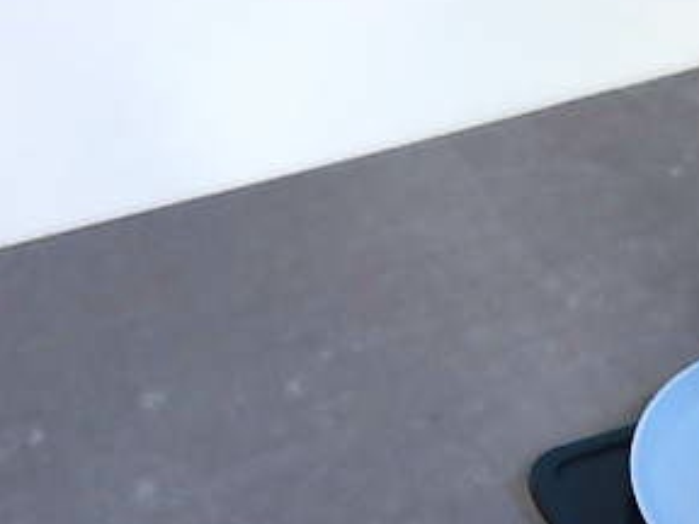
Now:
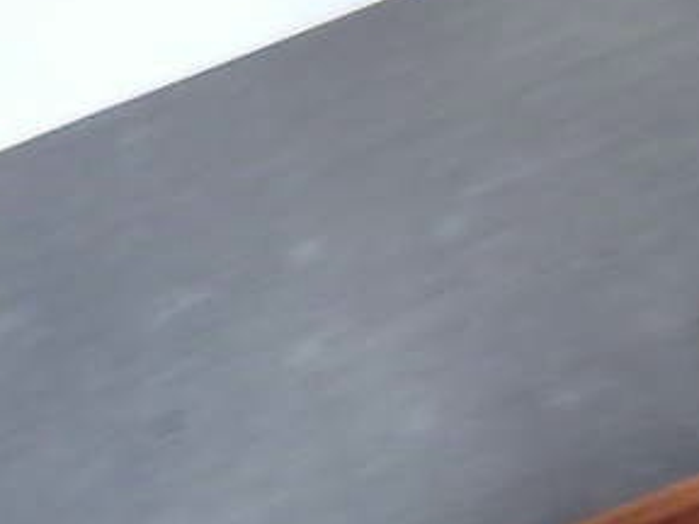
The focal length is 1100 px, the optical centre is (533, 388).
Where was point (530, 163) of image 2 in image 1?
[372, 336]
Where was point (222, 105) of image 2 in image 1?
[82, 265]
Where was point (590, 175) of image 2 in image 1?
[425, 350]
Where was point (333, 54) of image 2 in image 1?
[194, 229]
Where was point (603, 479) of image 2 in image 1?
out of view
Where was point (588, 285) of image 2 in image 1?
[418, 443]
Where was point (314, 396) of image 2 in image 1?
out of view
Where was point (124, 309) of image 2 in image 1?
out of view
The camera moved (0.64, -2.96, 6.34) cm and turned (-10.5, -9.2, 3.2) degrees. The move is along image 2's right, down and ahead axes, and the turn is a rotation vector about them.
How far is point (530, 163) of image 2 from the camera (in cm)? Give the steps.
In image 1: (372, 336)
Lens distortion: small
With the camera's turn undone = (372, 336) rotated by (10.5, 9.2, -3.2) degrees = (540, 136)
Disparity in y = 136 - 163 = -27 px
Pixels from centre = 136 - 388 = -252 px
Depth = (focal length × move down - pixels from centre × move ahead) / disparity = (1100 × (-2.96) - (-252) × 6.34) / (-27) = (-3256 - (-1597.68)) / (-27) = -1658.32 / (-27) = 61.4 cm
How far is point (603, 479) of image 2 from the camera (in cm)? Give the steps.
In image 1: out of view, so can't triangulate
Depth by eye ≈ 48.9 cm
